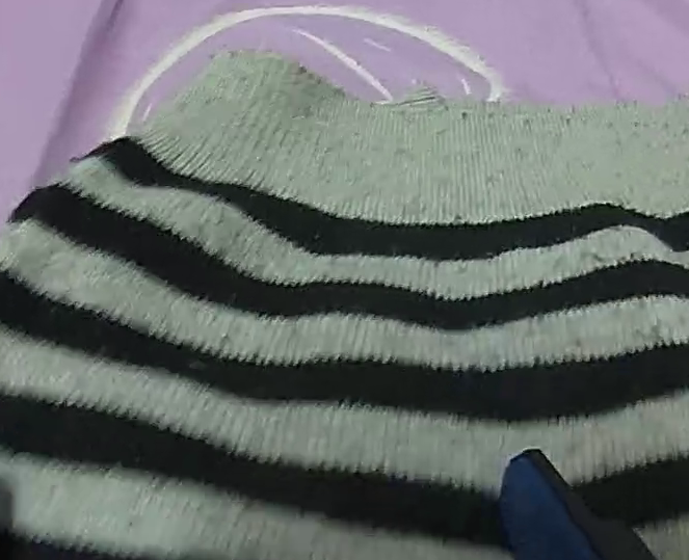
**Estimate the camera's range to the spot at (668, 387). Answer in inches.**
Its depth is about 5.1 in.

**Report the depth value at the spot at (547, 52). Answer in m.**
Its depth is about 0.267 m.

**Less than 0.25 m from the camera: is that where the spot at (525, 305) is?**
Yes

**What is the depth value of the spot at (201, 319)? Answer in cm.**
15.2 cm or so.

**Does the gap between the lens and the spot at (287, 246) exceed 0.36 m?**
No

